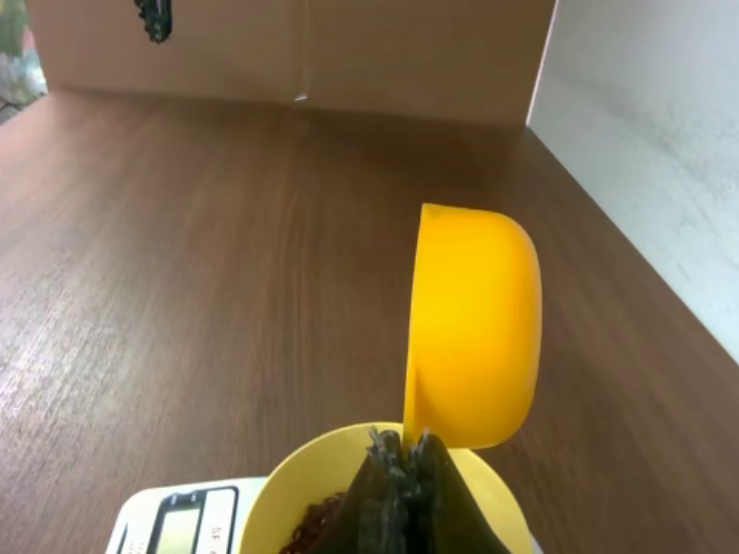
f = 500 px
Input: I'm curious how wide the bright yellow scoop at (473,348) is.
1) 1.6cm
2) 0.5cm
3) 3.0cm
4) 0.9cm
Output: 3
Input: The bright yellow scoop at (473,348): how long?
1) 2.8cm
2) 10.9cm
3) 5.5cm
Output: 3
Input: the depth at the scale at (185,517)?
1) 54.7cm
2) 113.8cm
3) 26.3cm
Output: 3
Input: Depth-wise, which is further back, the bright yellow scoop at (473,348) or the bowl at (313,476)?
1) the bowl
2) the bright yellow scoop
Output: 1
